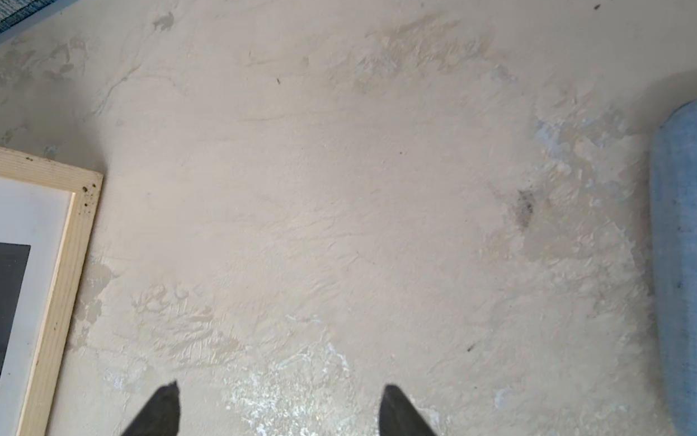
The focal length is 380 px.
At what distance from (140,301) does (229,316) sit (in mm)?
81

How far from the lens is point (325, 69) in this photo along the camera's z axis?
27.4cm

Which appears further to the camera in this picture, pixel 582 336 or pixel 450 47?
pixel 450 47

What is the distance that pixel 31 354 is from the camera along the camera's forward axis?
0.905ft

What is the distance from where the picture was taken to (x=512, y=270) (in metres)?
0.240

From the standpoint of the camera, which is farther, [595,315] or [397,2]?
[397,2]

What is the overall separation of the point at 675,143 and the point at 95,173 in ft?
1.251

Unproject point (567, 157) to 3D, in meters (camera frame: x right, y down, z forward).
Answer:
(0.121, -0.033, 0.241)

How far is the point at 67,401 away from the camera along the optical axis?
0.941 feet

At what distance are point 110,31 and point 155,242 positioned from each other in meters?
0.201

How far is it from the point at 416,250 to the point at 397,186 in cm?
4.0

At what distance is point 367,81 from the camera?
0.876 feet

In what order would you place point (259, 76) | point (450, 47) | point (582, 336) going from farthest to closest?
1. point (259, 76)
2. point (450, 47)
3. point (582, 336)

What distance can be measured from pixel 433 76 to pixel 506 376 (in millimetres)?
173

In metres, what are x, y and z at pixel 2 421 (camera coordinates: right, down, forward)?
(-0.278, 0.155, 0.266)

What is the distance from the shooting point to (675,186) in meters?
0.208

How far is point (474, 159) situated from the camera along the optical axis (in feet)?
0.818

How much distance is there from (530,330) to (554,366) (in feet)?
0.063

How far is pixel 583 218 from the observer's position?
0.236 metres

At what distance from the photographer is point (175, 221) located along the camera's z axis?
11.12 inches

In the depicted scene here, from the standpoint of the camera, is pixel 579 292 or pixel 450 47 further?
pixel 450 47

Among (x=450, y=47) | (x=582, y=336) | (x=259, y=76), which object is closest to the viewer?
(x=582, y=336)

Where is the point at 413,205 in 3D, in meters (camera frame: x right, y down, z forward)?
(0.038, -0.008, 0.253)
